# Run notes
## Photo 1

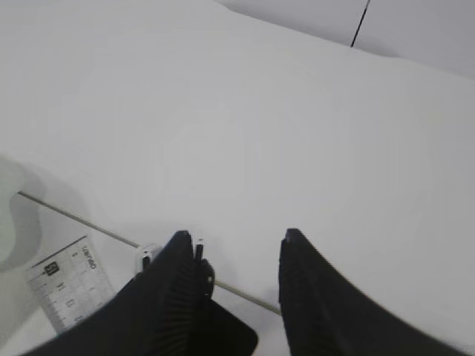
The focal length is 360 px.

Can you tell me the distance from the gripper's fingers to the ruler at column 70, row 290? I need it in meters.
Distance is 0.095 m.
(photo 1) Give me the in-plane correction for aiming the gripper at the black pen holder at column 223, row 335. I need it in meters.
Needs 0.006 m to the left and 0.089 m down to point at the black pen holder at column 223, row 335.
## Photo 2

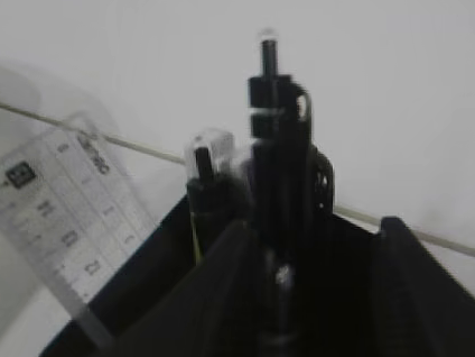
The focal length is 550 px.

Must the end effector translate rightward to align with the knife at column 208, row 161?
No
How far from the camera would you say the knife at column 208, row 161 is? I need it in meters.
Close to 0.149 m.
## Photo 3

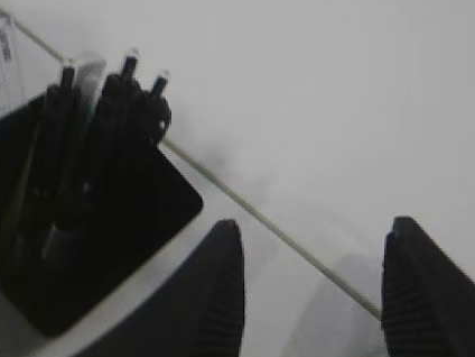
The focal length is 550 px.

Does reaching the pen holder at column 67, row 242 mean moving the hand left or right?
I'd say left.
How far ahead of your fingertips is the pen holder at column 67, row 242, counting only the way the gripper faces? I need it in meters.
0.075 m in the pointing direction.
